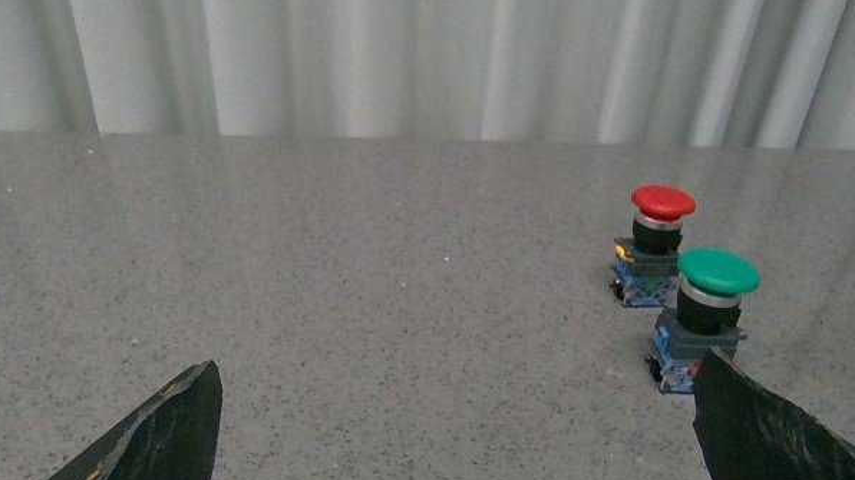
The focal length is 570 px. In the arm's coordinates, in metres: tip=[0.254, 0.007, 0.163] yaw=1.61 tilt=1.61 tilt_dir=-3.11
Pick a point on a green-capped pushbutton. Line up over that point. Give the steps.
Green-capped pushbutton: at (716, 271)
Spot straight below the gripper: below the image
Error right in the image ≈ 0.153 m
Error up in the image ≈ 0.163 m
Image right, in the arm's axes = (cos(yaw), sin(yaw)) = (cos(1.61), sin(1.61)) = (-0.039, 0.999)
Image up, in the arm's axes = (-sin(yaw), cos(yaw)) = (-0.999, -0.039)
Move = error right × image right + error up × image up = 0.153 × (-0.039, 0.999) + 0.163 × (-0.999, -0.039) = (-0.169, 0.146) m
Target = tip + move = (0.254, 0.007) + (-0.169, 0.146) = (0.085, 0.153) m
Length of the move = √((-0.169)² + 0.146²) = 0.223 m
Already lined up (within 0.02 m)? 0.223 ≥ 0.02, so no
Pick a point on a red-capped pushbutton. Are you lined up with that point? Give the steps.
Red-capped pushbutton: at (662, 202)
Spot straight below the gripper: below the image
Error right in the image ≈ 0.159 m
Error up in the image ≈ 0.246 m
Image right, in the arm's axes = (cos(yaw), sin(yaw)) = (cos(1.61), sin(1.61)) = (-0.039, 0.999)
Image up, in the arm's axes = (-sin(yaw), cos(yaw)) = (-0.999, -0.039)
Move = error right × image right + error up × image up = 0.159 × (-0.039, 0.999) + 0.246 × (-0.999, -0.039) = (-0.252, 0.149) m
Target = tip + move = (0.254, 0.007) + (-0.252, 0.149) = (0.002, 0.156) m
Length of the move = √((-0.252)² + 0.149²) = 0.293 m
Lined up (within 0.02 m)? 0.293 ≥ 0.02, so no
